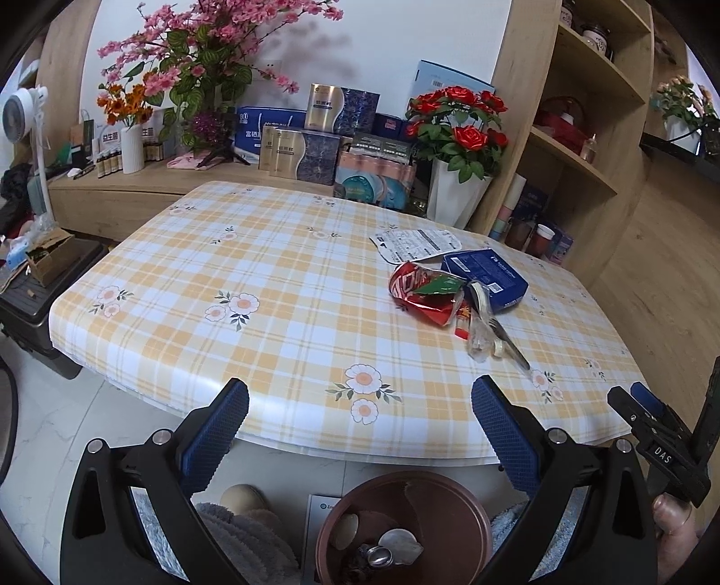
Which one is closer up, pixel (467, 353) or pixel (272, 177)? pixel (467, 353)
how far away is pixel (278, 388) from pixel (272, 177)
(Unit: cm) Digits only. 76.0
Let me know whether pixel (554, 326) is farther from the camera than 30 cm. Yep
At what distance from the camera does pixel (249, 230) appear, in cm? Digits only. 46.4
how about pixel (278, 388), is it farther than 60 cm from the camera Nope
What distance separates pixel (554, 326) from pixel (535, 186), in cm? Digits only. 75.2
